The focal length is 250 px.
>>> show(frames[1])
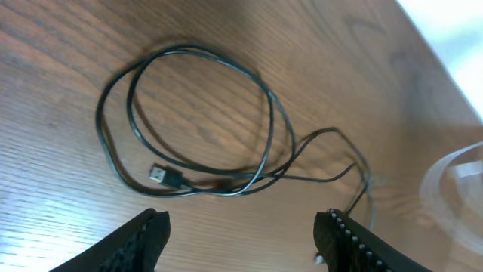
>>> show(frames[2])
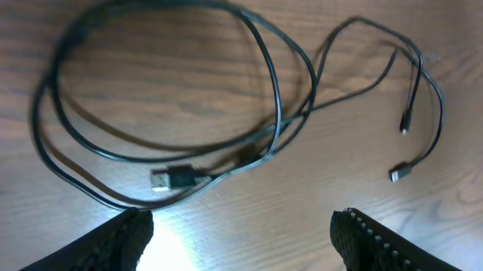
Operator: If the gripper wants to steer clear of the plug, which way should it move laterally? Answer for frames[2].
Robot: left
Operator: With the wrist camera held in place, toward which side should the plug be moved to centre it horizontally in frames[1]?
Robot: right
